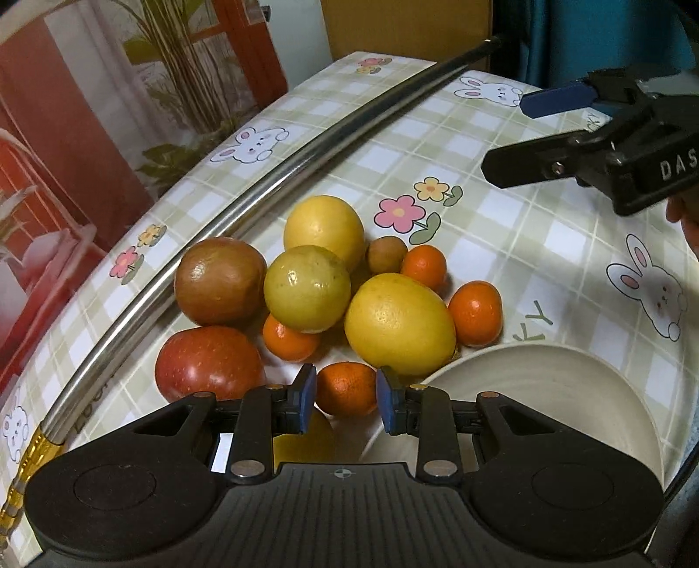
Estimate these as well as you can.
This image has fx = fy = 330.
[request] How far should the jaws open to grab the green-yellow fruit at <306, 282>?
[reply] approximately 4.5 cm
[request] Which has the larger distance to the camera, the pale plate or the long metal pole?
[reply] the long metal pole
